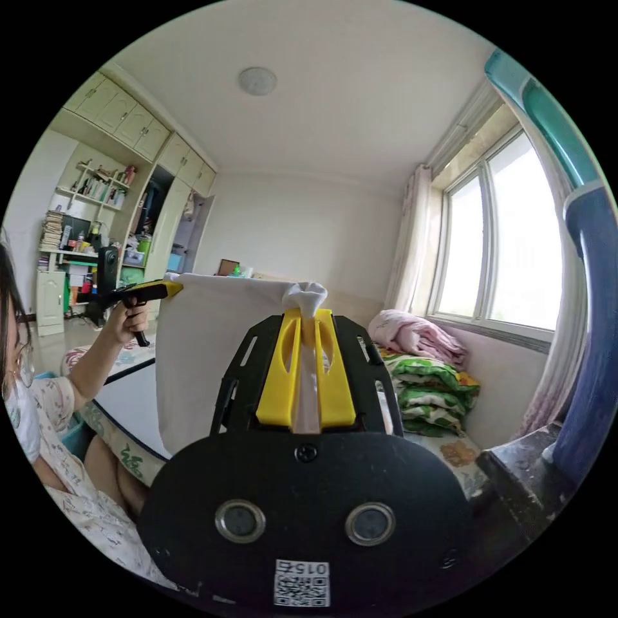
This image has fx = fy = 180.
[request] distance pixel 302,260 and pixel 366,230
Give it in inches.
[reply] 51.9 inches
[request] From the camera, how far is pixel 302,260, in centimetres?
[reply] 324.4 centimetres
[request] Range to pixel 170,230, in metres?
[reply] 2.688 metres
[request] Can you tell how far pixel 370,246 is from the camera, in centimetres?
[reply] 309.5 centimetres
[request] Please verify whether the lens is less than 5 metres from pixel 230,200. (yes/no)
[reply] Yes
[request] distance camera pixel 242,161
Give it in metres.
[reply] 2.947 metres
